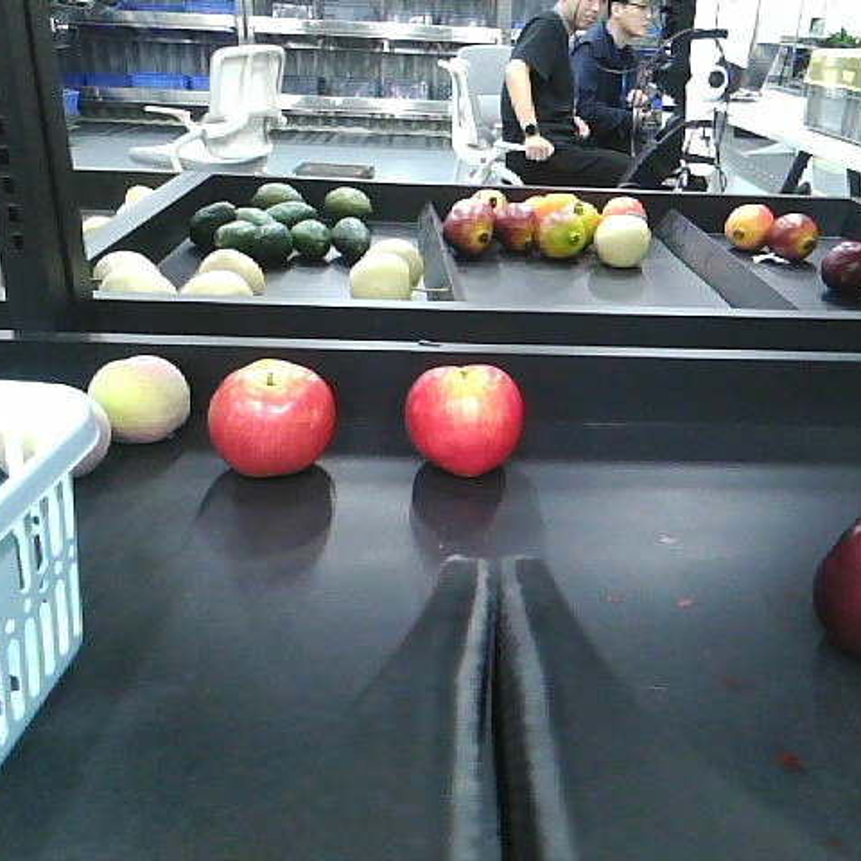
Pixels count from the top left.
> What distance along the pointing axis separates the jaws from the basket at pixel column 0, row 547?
0.254 meters
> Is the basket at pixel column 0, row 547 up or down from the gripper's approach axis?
down
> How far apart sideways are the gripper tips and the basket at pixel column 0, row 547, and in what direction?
0.218 meters left
